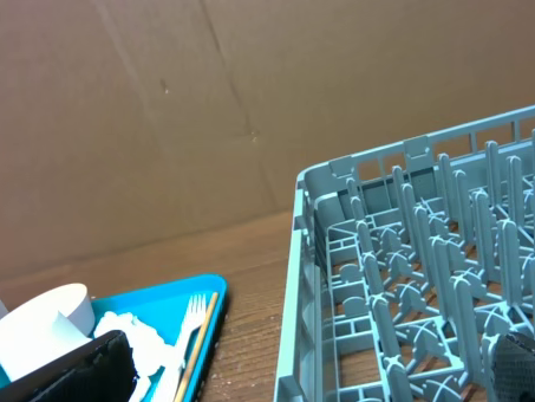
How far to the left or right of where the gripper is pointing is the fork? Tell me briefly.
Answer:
About 13.4 centimeters left.
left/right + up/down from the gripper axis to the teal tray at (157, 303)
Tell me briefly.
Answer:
Move the gripper 20.2 centimeters left and 23.9 centimeters down.
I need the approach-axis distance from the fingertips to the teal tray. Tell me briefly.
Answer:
Estimated 32.3 centimeters.
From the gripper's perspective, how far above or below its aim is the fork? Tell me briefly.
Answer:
Roughly 21.8 centimeters down.
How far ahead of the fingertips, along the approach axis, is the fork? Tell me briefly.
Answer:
Around 16.6 centimeters forward.
